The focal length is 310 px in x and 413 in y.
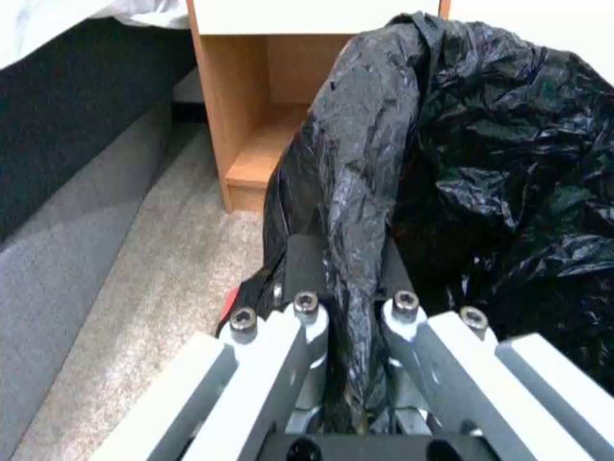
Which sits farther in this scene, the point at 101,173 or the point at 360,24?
the point at 101,173

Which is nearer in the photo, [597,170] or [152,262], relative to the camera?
[597,170]

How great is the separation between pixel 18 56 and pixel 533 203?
45.9cm

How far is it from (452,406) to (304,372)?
0.038m

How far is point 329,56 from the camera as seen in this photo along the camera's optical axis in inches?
30.87

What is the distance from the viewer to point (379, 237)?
10.2 cm

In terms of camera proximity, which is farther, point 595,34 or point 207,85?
point 595,34

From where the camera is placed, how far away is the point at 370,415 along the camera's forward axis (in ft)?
0.294

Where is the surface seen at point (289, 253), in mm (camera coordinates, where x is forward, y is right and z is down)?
(114, -6, 7)

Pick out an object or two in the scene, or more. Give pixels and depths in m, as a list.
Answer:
- bed [71, 108]: 0.407 m
- black bag [357, 192]: 0.105 m

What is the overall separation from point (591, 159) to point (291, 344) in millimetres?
199

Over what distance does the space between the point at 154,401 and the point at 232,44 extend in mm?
636

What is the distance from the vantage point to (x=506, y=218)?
19.8 cm

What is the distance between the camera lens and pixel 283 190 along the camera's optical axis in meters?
0.155

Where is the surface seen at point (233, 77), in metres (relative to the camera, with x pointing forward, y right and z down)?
(0.632, -0.149, -0.229)

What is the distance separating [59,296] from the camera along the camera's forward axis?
17.67 inches

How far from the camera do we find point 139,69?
0.519 m

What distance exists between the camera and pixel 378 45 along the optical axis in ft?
0.423
